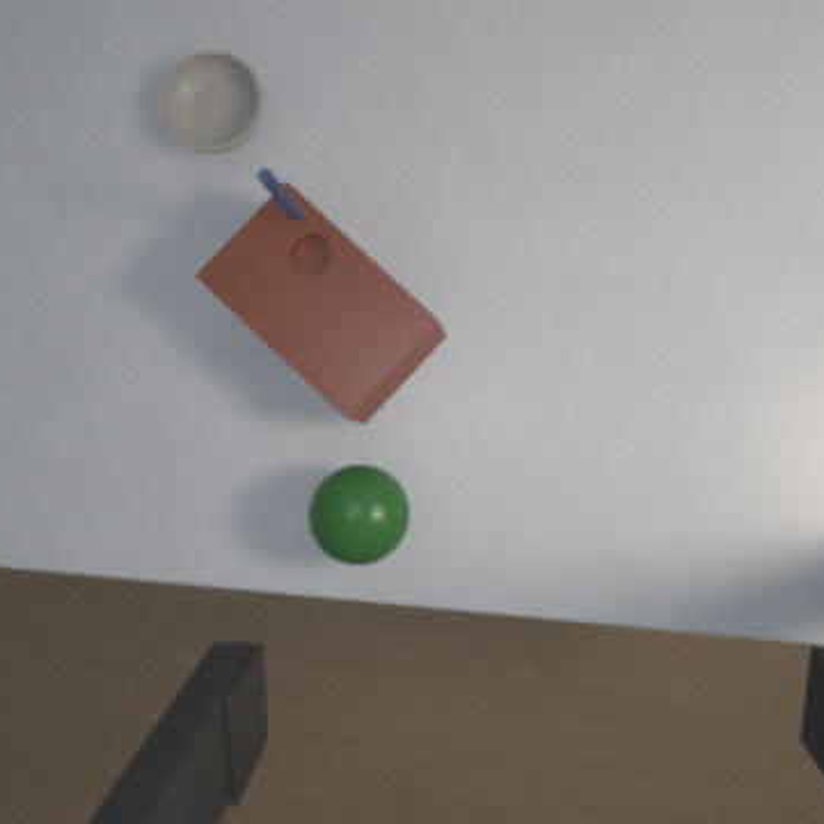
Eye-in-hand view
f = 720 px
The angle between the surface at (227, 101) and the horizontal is 0 deg.
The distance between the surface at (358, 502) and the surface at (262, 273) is 17.7 centimeters.
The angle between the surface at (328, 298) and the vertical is 90 deg.
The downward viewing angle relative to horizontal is 81 deg.
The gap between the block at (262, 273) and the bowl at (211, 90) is 7.1 centimeters.
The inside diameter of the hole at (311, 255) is 3.0 centimeters.
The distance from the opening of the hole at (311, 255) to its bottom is 0.8 centimeters.
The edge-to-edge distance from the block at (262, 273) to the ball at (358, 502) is 3.1 centimeters.
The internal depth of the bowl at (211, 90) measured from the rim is 1.9 centimeters.
